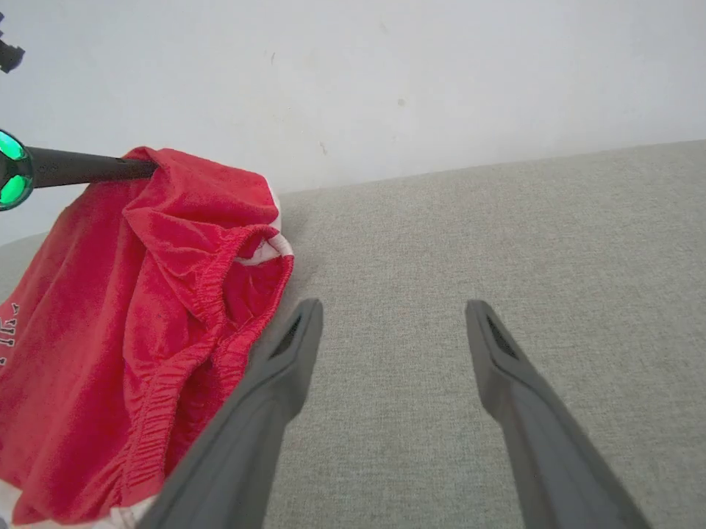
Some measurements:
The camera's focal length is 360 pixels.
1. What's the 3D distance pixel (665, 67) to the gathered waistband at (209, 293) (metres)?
0.582 metres.
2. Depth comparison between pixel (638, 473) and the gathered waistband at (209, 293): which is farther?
The gathered waistband at (209, 293).
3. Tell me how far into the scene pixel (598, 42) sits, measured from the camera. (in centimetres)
40.2 centimetres.
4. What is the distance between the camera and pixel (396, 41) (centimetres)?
43.9 centimetres.
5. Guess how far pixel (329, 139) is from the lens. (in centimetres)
54.1 centimetres.
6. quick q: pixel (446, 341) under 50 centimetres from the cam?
Yes.
